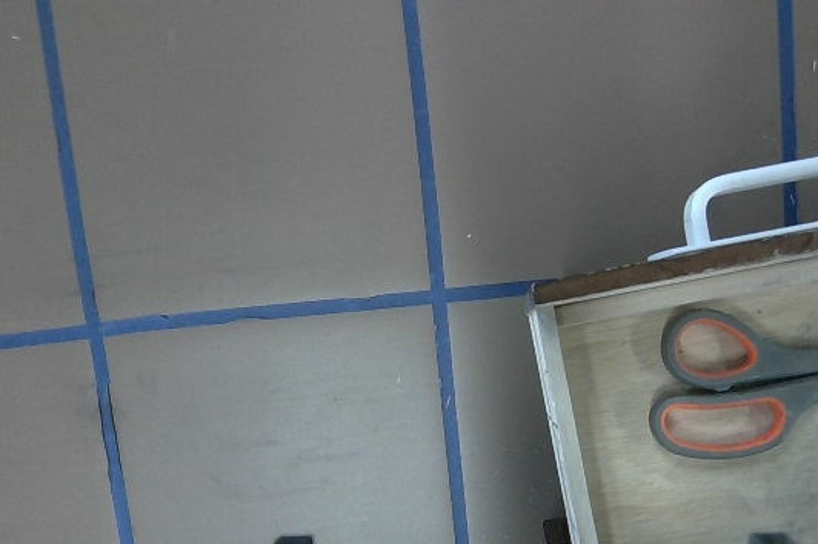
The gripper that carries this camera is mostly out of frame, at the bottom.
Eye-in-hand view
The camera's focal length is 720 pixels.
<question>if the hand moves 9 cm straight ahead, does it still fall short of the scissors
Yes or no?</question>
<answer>yes</answer>
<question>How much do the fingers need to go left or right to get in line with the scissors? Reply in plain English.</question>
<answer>Compared with the fingertips, the scissors sit off to the side by 13.0 cm to the right.</answer>
